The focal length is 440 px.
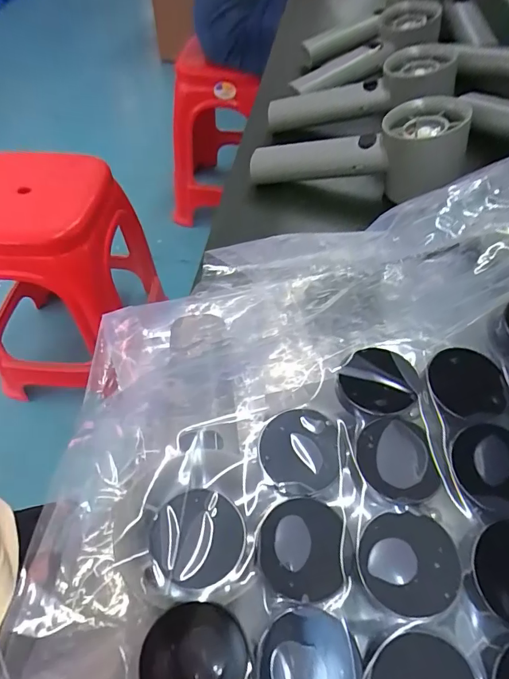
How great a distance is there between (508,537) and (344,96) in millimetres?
388

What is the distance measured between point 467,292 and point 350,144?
15.8cm

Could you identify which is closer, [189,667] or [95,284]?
[189,667]

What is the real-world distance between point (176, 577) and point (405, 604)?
67 millimetres

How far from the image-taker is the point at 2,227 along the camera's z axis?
74.4 centimetres

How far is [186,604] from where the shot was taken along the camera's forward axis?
0.122 meters

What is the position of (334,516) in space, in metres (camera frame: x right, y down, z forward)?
(0.025, 0.056, 0.138)

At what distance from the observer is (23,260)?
2.539ft

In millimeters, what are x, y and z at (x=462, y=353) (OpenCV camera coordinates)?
(80, 6, 170)

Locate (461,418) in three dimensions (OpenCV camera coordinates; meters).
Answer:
(0.073, 0.028, 0.155)

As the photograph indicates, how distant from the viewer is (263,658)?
11.9cm

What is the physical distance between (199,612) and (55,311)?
1.238 metres

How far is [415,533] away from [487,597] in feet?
0.081

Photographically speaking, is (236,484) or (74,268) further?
(74,268)

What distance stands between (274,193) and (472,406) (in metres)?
0.277

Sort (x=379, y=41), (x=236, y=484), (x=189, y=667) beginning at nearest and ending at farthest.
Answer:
(x=189, y=667) < (x=236, y=484) < (x=379, y=41)

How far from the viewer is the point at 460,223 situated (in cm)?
24.6

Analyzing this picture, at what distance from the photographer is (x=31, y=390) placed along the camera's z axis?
3.298 feet

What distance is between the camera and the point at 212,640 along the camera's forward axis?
120mm

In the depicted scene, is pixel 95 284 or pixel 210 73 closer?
pixel 95 284

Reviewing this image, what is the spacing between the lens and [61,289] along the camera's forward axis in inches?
32.17

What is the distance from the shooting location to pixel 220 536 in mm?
133

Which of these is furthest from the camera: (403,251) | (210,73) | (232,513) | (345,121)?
(210,73)
